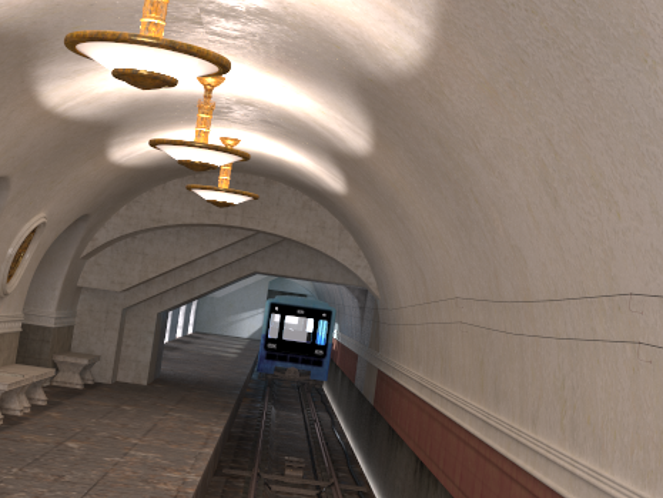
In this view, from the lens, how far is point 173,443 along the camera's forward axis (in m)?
15.8

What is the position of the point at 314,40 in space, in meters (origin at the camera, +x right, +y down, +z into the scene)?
(-0.13, -1.56, 9.38)

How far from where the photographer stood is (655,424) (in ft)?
19.9

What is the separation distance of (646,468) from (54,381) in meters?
16.6

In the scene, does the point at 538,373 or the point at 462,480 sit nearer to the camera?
the point at 538,373

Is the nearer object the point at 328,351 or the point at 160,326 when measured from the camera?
the point at 160,326

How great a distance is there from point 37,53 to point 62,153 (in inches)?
180

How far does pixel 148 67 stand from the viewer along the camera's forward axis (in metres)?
7.34

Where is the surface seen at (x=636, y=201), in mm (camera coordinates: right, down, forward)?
(1367, -212, 5670)

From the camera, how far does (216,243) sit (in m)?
22.8

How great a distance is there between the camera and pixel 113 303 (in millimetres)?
23401

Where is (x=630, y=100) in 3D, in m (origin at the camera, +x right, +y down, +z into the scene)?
(1.22, -0.60, 5.12)

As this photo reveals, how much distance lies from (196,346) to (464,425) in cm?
3253

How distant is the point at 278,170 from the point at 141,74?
12633 mm

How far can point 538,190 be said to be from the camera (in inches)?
292

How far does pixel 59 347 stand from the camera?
72.3 ft

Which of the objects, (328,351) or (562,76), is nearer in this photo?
(562,76)

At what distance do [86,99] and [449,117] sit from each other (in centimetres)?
548

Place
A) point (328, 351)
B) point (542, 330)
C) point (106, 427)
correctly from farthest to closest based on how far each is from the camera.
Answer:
point (328, 351)
point (106, 427)
point (542, 330)

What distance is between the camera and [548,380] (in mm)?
8460

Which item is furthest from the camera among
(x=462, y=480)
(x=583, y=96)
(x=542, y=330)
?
(x=462, y=480)

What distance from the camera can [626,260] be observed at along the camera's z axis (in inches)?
242

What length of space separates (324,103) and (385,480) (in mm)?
9408
